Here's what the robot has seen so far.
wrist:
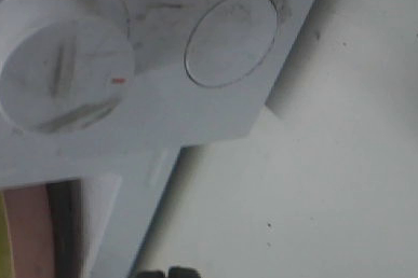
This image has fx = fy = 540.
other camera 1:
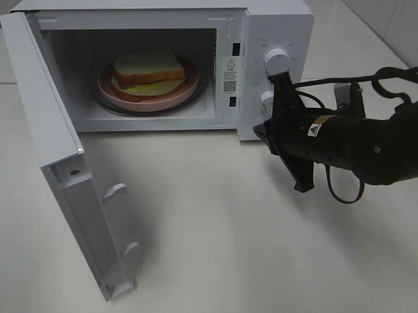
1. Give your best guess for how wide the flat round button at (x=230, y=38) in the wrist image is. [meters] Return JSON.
{"answer_m": 0.035}
